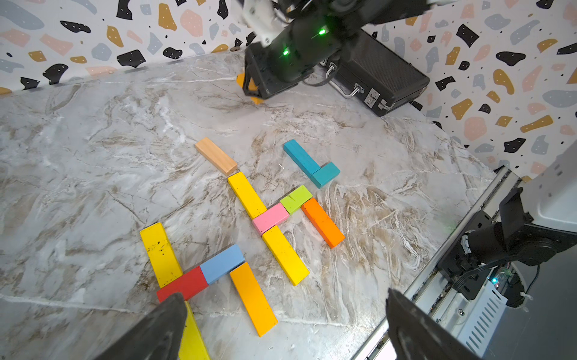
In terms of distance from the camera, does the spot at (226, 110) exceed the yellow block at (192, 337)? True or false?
true
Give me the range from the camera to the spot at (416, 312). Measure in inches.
Around 3.0 in.
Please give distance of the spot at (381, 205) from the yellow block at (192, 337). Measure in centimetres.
They're about 38.4 cm apart.
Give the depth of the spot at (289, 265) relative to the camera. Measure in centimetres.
That's 31.6 cm.
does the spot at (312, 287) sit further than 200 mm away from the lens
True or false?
true
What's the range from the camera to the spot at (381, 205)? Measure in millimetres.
Estimated at 420 mm.
